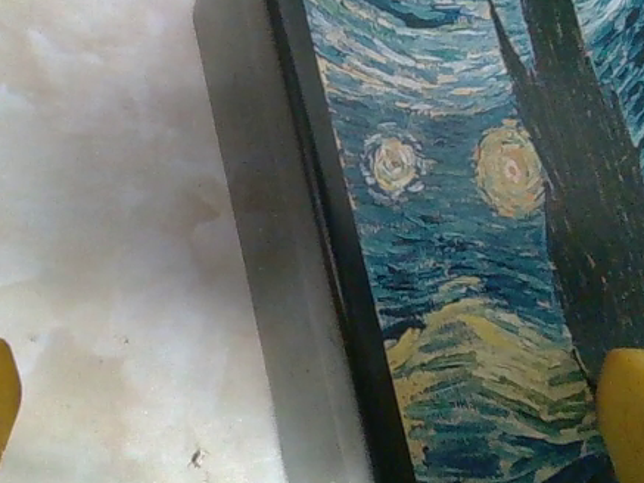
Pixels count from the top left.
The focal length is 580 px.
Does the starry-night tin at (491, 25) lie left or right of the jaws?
Right.
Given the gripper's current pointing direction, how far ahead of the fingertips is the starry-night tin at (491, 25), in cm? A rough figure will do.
3 cm.
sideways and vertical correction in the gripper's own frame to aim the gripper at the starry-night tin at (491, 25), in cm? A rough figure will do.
Right: 3 cm, up: 5 cm.
